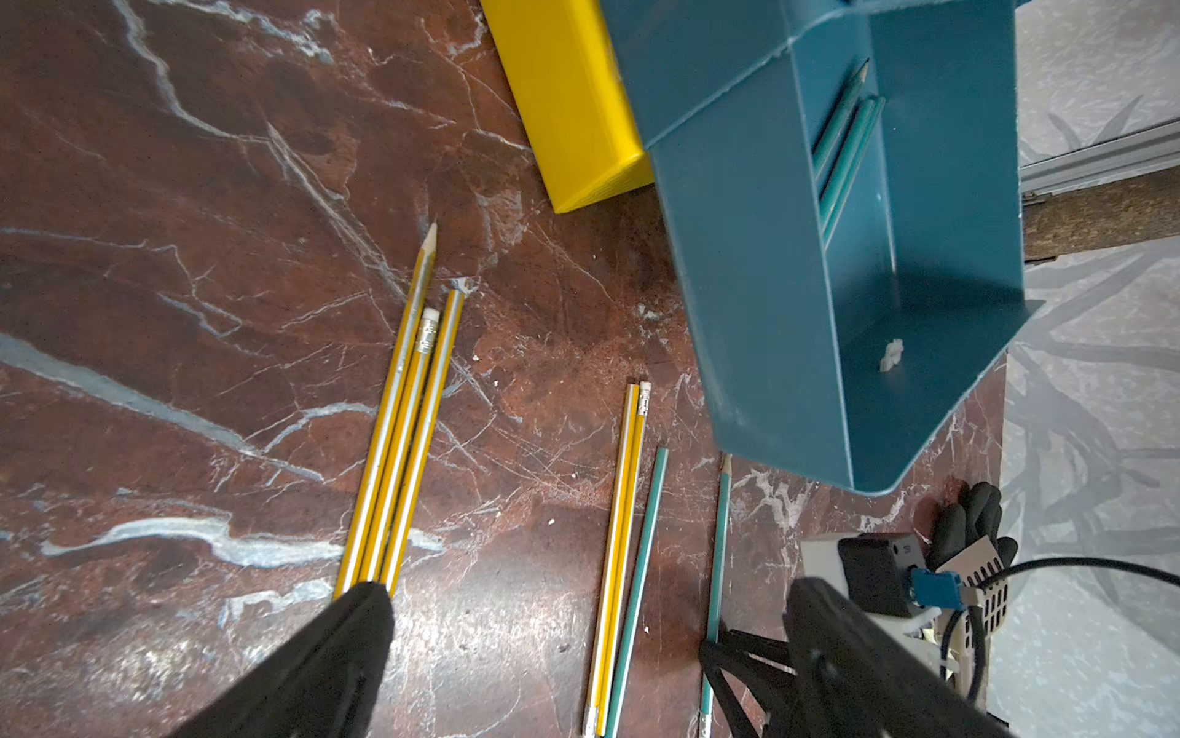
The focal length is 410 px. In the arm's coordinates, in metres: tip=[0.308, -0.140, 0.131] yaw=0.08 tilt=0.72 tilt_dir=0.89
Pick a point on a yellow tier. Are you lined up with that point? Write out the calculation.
Yellow tier: at (568, 103)
Where the gripper would land if it went straight down: (456, 487)
Error right in the picture ~ 0.032 m
Error up in the picture ~ 0.157 m
Picture right, in the arm's axes = (cos(yaw), sin(yaw)) = (cos(0.08), sin(0.08)) = (0.997, 0.080)
Picture up, in the arm's axes = (-sin(yaw), cos(yaw)) = (-0.080, 0.997)
Move = error right * picture right + error up * picture up = 0.032 * (0.997, 0.080) + 0.157 * (-0.080, 0.997) = (0.019, 0.159) m
Target = tip + move = (0.308, -0.140) + (0.019, 0.159) = (0.327, 0.019) m
Distance to move = sqrt(0.019**2 + 0.159**2) = 0.160 m
Lined up (within 0.02 m)? 0.160 >= 0.02, so no
